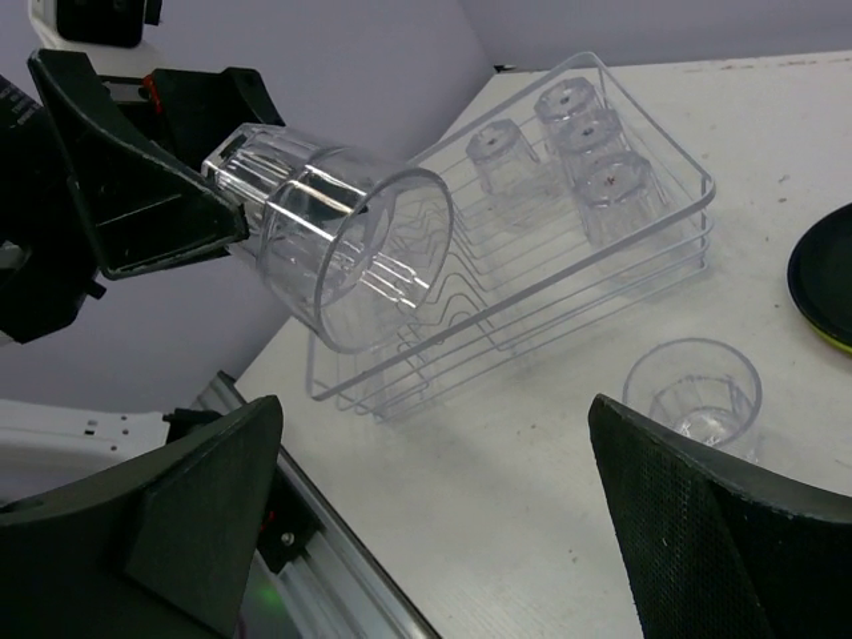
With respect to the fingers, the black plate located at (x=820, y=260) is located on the right.
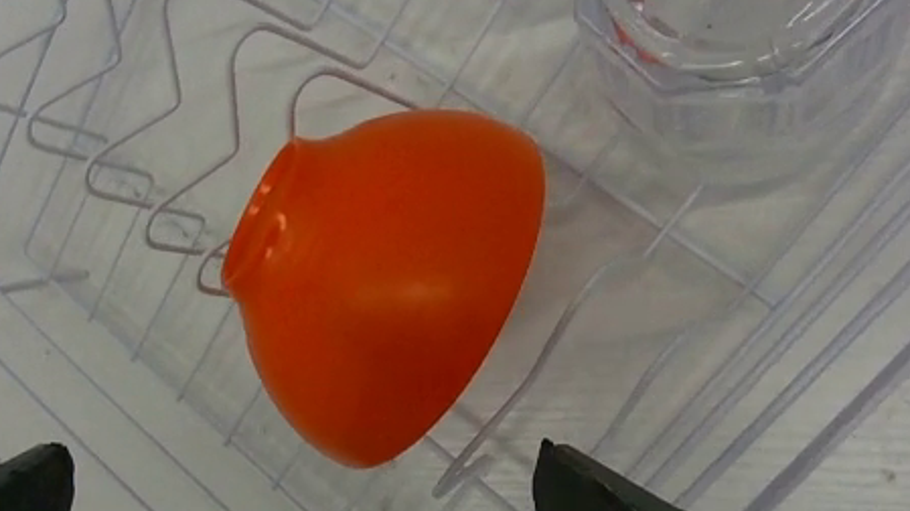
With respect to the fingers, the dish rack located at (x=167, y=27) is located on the left.
